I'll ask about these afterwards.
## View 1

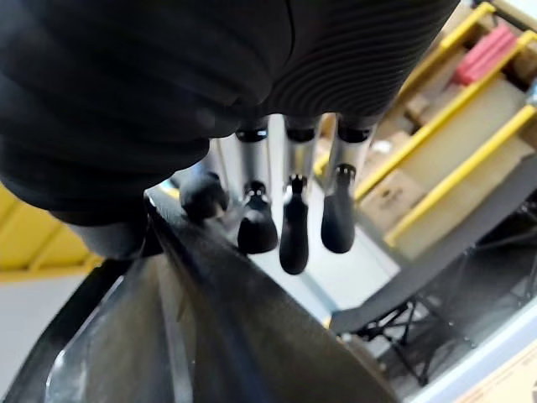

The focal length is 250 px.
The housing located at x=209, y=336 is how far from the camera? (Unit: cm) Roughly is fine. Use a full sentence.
Along the camera's viewing axis, the housing located at x=209, y=336 is 6 centimeters out.

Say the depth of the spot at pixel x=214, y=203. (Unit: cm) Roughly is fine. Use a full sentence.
From the lens, the spot at pixel x=214, y=203 is about 10 centimeters away.

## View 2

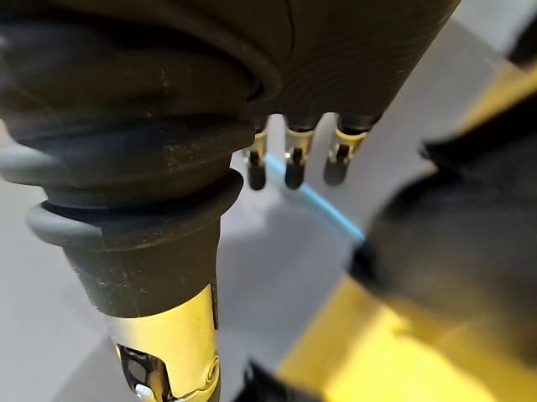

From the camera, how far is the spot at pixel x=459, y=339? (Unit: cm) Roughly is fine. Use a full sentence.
The spot at pixel x=459, y=339 appears at a camera distance of 18 centimeters.

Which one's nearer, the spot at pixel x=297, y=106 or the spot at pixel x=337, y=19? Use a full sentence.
Of the spot at pixel x=297, y=106 and the spot at pixel x=337, y=19, the one in front from the camera's view is the spot at pixel x=337, y=19.

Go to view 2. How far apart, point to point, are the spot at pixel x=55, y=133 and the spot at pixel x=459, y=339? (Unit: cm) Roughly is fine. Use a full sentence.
Measured in 3D, the distance from the spot at pixel x=55, y=133 to the spot at pixel x=459, y=339 is 24 centimeters.

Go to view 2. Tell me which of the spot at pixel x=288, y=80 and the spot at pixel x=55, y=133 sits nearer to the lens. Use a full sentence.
Looking at the spot at pixel x=288, y=80 and the spot at pixel x=55, y=133, what sits nearer the lens is the spot at pixel x=55, y=133.

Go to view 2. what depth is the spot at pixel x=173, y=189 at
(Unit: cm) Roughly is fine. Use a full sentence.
Judging by eye, the spot at pixel x=173, y=189 is 6 centimeters from the camera.

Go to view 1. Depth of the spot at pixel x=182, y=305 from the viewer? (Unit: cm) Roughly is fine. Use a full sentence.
From the lens, the spot at pixel x=182, y=305 is about 7 centimeters away.

